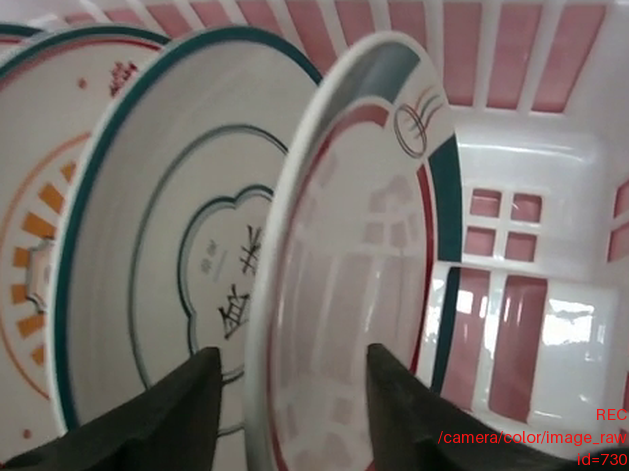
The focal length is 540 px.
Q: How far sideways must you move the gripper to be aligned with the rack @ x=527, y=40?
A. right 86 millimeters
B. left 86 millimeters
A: A
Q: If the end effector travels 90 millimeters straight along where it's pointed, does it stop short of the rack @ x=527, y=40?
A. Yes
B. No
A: A
